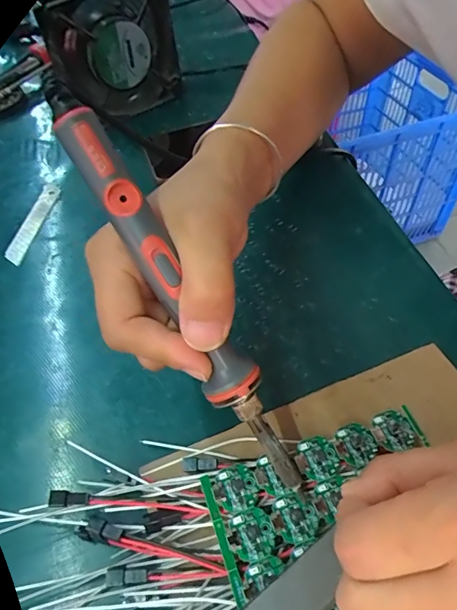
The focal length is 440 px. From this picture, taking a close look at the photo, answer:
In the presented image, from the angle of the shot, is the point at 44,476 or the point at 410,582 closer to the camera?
the point at 410,582

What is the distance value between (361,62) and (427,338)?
0.744 feet

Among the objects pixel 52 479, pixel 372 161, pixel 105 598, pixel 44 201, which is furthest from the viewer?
pixel 372 161

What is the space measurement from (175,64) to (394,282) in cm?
33.9

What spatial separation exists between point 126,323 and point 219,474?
0.098 metres

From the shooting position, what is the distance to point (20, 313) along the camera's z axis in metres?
0.328

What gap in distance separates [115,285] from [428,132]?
101.1 centimetres

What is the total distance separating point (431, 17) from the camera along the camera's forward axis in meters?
0.272

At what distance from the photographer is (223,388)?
191mm

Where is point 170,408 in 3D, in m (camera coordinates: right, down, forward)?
(-0.036, 0.065, 0.276)

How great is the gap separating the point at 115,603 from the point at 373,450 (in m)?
0.144

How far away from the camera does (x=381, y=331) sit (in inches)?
11.53

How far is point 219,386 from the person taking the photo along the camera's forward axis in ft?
0.627

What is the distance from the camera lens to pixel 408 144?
99.3 centimetres

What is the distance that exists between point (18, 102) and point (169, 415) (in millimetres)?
445

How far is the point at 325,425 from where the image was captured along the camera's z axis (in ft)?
0.834

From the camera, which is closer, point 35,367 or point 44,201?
point 35,367

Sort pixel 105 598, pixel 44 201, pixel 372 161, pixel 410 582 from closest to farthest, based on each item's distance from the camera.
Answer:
pixel 410 582 → pixel 105 598 → pixel 44 201 → pixel 372 161

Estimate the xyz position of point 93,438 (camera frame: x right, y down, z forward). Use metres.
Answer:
(-0.081, 0.080, 0.262)

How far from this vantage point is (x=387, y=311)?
0.301 m

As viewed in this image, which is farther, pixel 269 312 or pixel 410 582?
pixel 269 312

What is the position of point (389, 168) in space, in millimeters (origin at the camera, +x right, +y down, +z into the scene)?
(378, -321, 1031)

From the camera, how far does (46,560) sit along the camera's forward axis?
0.228 meters
